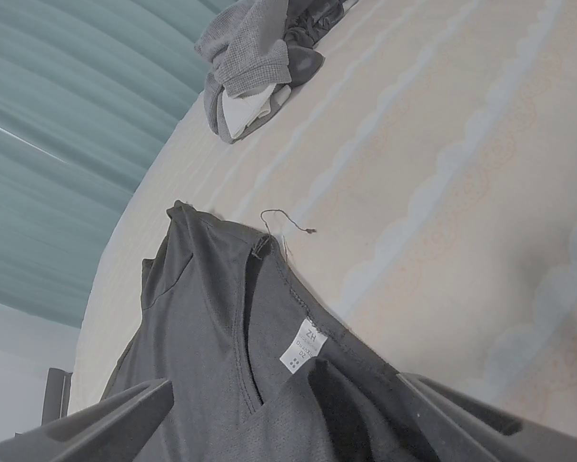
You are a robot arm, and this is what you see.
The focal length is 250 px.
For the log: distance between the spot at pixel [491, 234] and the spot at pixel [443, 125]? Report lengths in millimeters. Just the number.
77
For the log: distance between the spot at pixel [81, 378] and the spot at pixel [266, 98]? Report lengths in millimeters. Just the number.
974
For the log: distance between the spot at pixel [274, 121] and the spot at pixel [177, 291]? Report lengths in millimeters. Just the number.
235
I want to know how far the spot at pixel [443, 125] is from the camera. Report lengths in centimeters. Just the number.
13.3
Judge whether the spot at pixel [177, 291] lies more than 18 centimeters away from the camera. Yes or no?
yes
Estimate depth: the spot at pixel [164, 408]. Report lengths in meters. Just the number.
0.075
